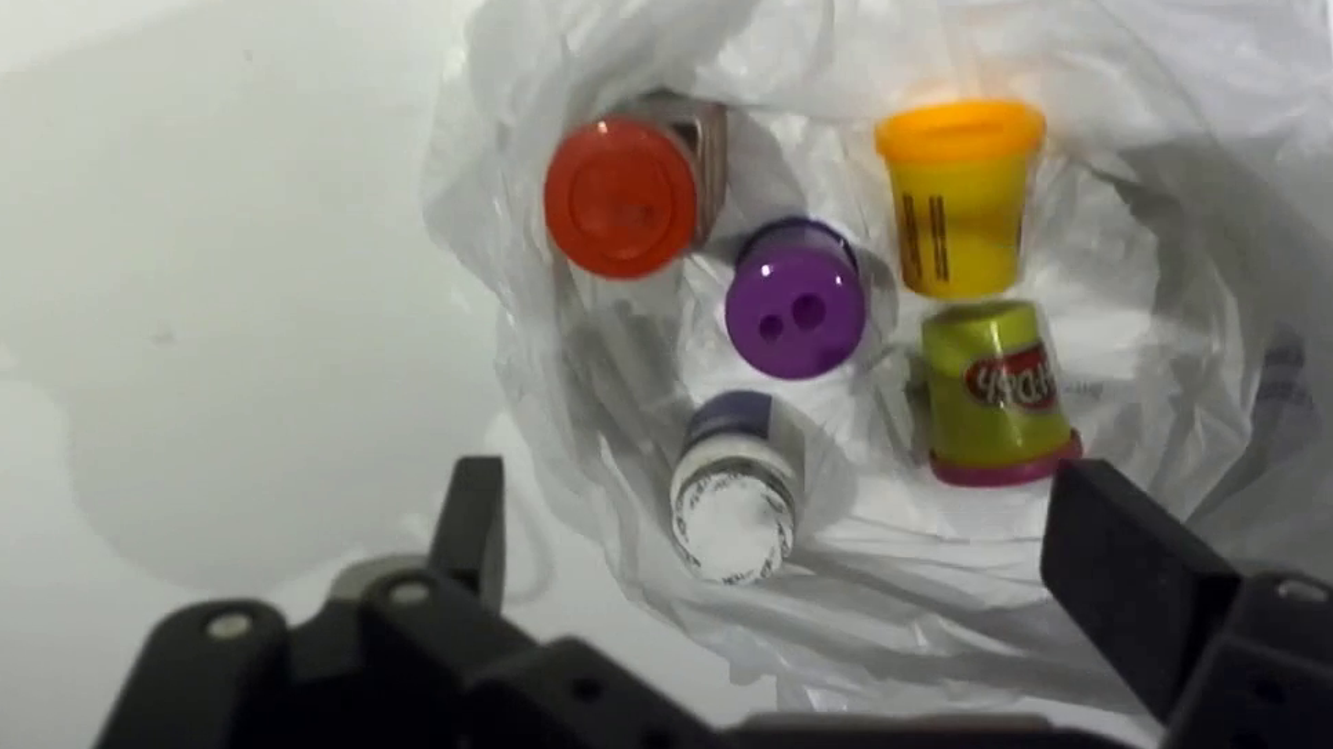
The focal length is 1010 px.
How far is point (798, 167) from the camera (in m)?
0.369
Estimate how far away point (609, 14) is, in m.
0.330
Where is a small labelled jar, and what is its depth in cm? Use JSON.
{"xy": [740, 469], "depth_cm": 33.1}
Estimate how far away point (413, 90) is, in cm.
39.5
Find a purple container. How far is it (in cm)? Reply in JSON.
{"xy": [795, 301], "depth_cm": 33.4}
